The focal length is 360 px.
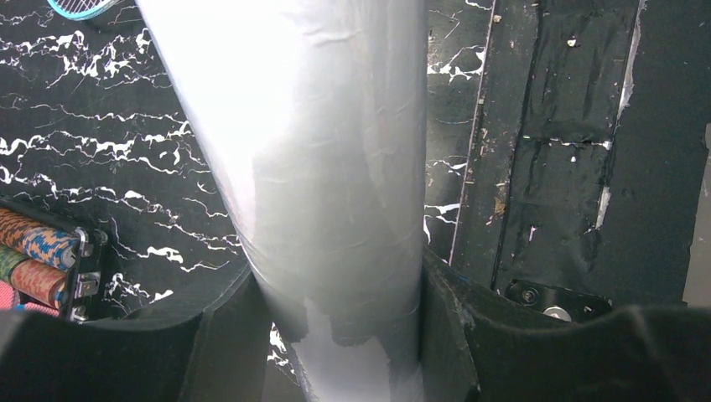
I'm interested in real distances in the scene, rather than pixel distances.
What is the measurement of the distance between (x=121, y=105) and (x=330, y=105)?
46.3 centimetres

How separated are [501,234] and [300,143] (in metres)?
0.26

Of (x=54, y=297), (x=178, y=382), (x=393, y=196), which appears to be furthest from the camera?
(x=54, y=297)

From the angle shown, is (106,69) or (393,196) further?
(106,69)

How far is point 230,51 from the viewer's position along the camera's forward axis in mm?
63

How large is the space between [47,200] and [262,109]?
554mm

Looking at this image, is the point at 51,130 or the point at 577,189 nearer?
the point at 577,189

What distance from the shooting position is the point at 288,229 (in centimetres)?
8.2

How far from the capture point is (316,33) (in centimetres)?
6.1

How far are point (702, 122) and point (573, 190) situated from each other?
8.9cm

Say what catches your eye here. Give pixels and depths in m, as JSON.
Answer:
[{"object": "tube", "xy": [319, 167], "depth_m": 0.073}]

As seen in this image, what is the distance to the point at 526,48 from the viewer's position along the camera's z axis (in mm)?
291

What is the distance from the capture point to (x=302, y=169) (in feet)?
0.24

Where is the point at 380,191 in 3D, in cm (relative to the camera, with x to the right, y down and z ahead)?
(0.7, -0.3, 7.9)

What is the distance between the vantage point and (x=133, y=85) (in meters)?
0.42

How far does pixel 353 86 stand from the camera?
0.218 ft

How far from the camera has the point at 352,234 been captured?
3.25 inches

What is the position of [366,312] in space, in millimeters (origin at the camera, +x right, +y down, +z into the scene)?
(5, 28, 95)
